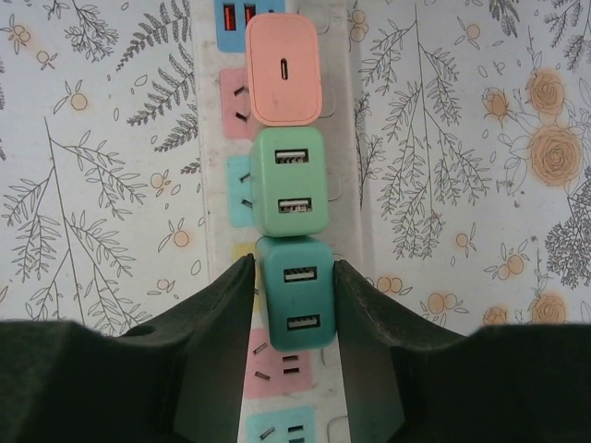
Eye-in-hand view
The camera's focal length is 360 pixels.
distance, fingertips to the teal plug (cm) = 2.0
